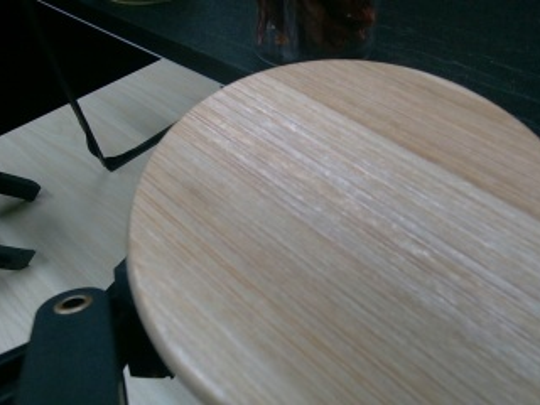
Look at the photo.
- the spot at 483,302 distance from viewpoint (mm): 59
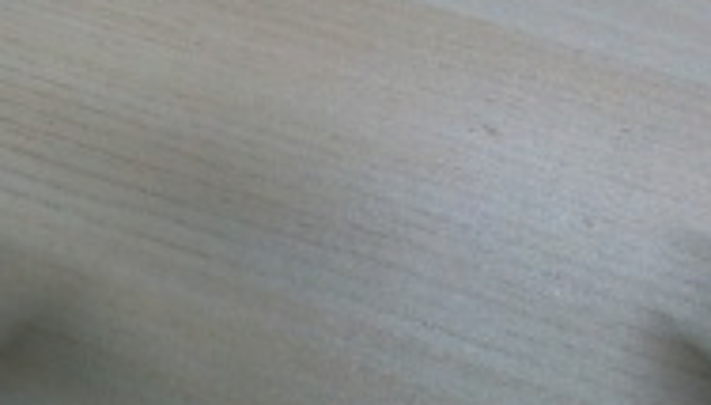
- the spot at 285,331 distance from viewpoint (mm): 102
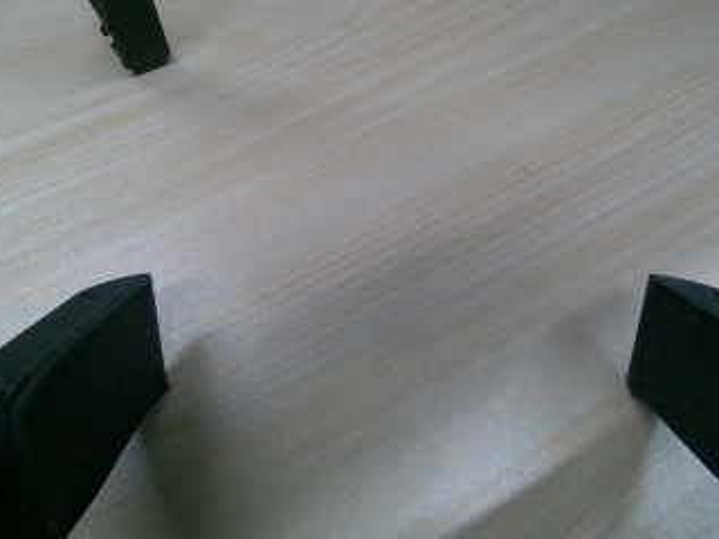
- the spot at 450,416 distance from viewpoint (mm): 96
